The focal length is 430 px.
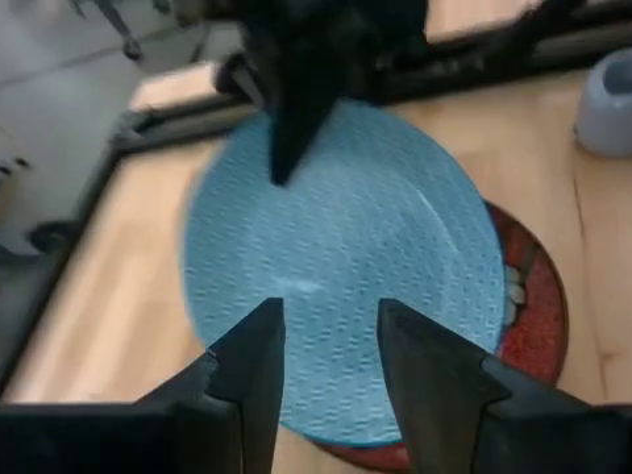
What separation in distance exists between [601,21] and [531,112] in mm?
116

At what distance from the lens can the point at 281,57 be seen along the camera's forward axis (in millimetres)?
245

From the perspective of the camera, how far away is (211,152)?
1.762 feet

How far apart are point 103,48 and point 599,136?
3647 mm

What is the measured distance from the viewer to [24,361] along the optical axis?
44.4 cm

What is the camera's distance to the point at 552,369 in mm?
264

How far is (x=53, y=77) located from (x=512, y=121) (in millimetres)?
3758

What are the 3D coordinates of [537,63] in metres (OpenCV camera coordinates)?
(0.207, -0.162, 0.410)

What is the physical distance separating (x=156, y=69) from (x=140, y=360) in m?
2.721

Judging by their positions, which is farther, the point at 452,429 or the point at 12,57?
the point at 12,57

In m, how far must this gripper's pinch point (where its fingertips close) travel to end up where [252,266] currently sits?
0.140

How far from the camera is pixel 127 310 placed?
0.435m

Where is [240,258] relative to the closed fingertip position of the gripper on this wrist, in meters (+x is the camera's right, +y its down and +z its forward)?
(-0.048, -0.008, 0.133)

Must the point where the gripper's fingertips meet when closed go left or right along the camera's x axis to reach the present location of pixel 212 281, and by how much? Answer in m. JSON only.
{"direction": "left", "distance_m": 0.061}

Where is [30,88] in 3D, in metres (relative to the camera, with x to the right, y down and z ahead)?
(-2.246, -1.167, 3.221)

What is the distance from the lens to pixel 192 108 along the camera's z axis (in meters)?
0.586

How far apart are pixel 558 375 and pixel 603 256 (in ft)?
0.325

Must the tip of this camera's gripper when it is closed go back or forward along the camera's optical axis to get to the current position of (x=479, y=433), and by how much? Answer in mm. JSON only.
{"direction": "back", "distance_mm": 49}

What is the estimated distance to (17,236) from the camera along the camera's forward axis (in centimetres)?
214.6

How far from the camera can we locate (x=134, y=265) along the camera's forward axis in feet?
1.539

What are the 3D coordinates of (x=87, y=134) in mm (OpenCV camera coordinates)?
(-1386, -619, 2506)

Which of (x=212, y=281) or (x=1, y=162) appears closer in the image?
(x=212, y=281)

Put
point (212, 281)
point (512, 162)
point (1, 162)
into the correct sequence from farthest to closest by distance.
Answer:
point (1, 162)
point (512, 162)
point (212, 281)

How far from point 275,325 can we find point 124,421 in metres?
0.054

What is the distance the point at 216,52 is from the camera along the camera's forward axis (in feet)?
8.291

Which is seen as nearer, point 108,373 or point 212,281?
point 212,281

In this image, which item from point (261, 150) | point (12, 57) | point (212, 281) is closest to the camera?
point (212, 281)
